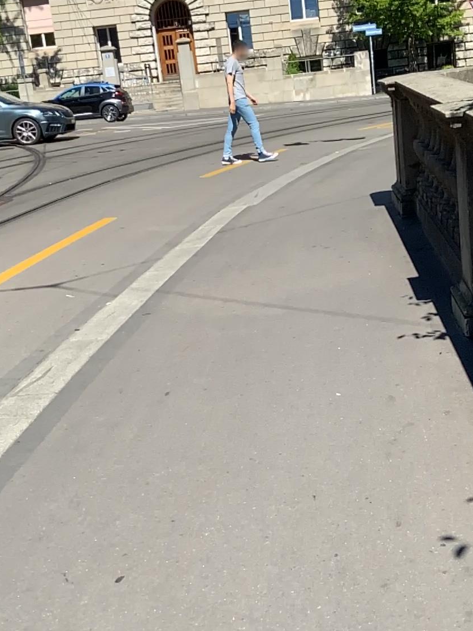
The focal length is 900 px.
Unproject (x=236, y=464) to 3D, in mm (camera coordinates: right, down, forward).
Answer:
(0, 543, 3286)

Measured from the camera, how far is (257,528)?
2.81m

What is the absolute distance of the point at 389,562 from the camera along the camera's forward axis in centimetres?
251

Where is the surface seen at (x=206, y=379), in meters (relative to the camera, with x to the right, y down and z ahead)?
(-0.14, 0.30, 4.22)

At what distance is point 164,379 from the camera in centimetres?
433

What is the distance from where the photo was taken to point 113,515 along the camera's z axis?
3.05m

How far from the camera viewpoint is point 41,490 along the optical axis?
10.9 ft

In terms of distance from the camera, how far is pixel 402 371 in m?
3.98

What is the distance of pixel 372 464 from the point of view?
3.13 m

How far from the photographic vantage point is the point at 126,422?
12.7ft

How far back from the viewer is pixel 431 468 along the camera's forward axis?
9.94ft
